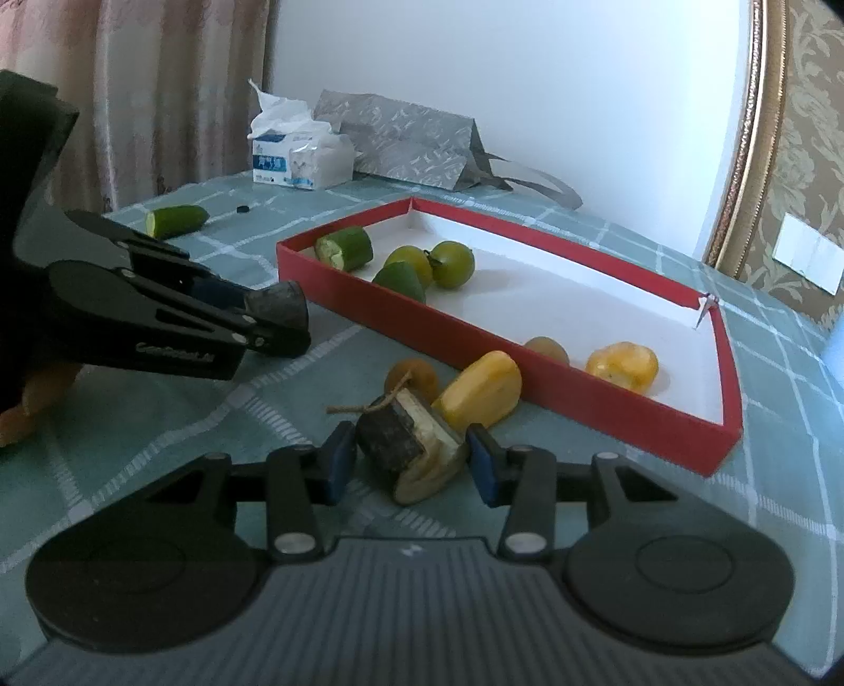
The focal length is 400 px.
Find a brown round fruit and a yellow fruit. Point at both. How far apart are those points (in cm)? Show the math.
Brown round fruit: pixel (423, 374), depth ≈ 18.3 cm
Yellow fruit: pixel (485, 394), depth ≈ 17.6 cm
Difference across the image ≈ 2.9 cm
Depth difference = 18.3 - 17.6 = 0.7 cm
Straight-line distance = sqrt(difference across the image^2 + depth difference^2) = sqrt(2.9^2 + 0.7^2) = 3.0 cm
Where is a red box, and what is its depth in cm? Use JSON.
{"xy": [699, 437], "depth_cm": 15.5}
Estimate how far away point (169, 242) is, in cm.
34.6
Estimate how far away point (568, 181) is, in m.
0.731
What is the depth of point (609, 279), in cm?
32.6
